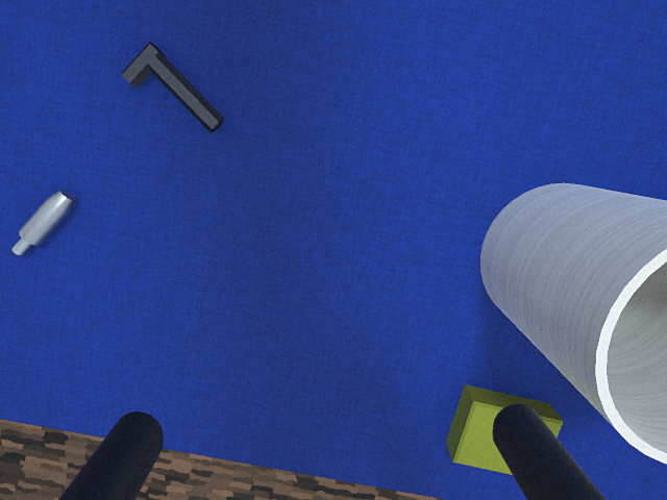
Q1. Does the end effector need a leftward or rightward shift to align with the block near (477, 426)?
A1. Right.

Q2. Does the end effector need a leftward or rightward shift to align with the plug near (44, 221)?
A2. Left.

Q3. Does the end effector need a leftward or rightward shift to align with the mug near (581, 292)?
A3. Right.

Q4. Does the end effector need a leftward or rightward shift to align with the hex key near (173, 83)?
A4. Left.

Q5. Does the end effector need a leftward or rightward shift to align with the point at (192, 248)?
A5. Left.

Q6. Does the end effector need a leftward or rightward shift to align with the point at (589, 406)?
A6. Right.

